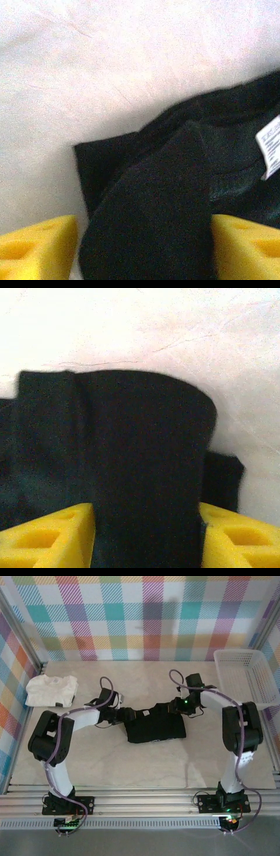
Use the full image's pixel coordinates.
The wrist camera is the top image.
Is the white neck label at (x=275, y=146) beyond where the jaws end up after a 4 inches advance along their pointing direction?
Answer: no
You're trying to reach the white neck label at (x=275, y=146). Move left or right?
Answer: right
Give the horizontal offset in the image from the fingertips to the large black cloth t-shirt at (x=152, y=192). (Unit: inches) Digits only. Use signs: + is right.
Answer: 0.1
